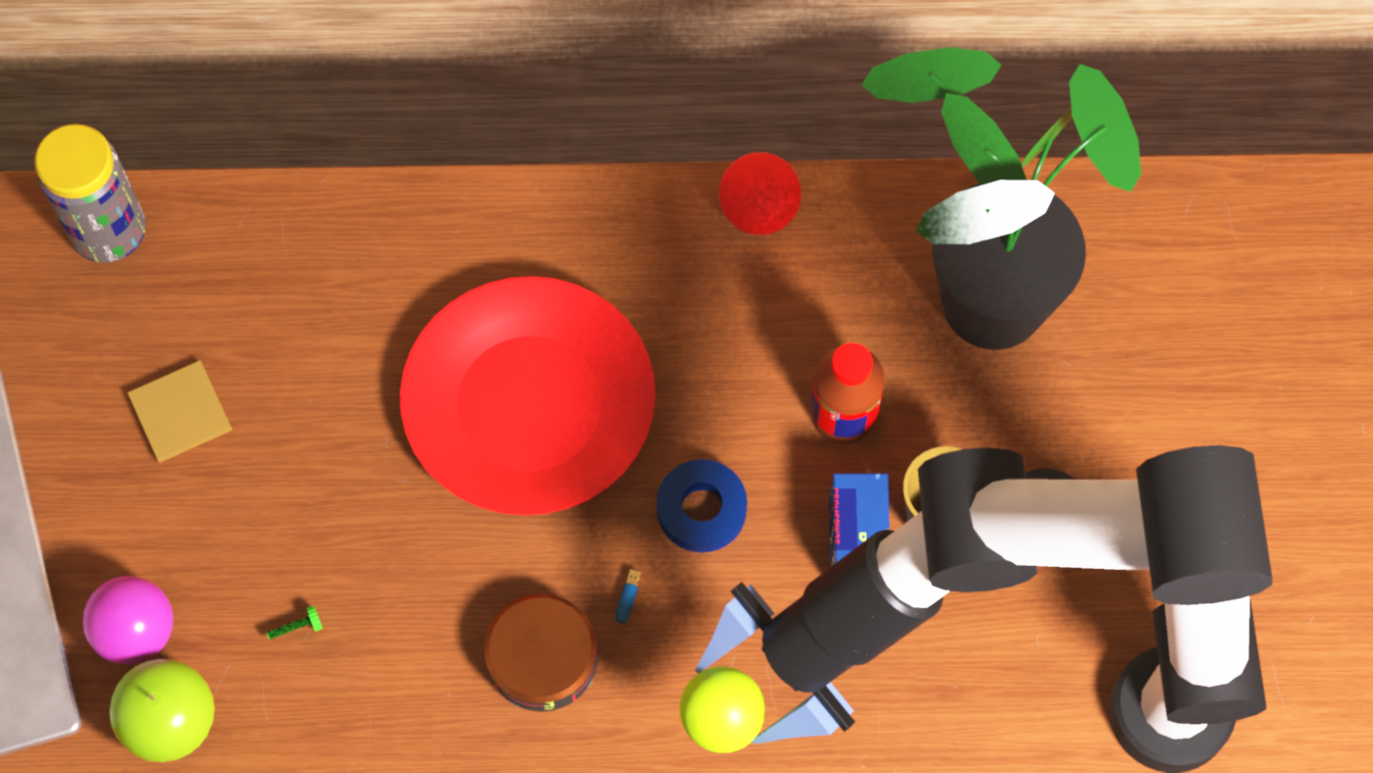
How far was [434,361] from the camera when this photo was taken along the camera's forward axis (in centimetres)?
206.4

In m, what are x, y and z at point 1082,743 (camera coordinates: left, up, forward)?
(-0.300, -0.270, 1.971)

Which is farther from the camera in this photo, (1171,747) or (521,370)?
(521,370)

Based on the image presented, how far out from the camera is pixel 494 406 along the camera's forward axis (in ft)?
6.767

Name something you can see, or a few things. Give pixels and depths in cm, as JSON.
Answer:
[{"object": "can", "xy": [540, 652], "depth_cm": 195.9}, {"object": "plug", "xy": [628, 597], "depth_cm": 199.8}]

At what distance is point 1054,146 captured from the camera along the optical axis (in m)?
2.581

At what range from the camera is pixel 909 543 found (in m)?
1.700

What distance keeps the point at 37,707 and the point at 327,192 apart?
1.566ft

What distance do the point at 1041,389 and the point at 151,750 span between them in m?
0.744

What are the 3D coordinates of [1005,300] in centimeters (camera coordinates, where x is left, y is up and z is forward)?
(-24.4, 6.6, 198.5)

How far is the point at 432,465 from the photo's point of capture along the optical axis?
6.645ft

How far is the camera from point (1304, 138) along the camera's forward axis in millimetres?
2574

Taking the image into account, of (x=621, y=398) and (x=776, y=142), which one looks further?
(x=776, y=142)

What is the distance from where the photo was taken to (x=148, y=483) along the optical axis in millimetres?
2043

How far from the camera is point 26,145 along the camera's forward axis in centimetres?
254.1

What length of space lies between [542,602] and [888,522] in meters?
0.269

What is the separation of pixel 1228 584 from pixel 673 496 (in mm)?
607
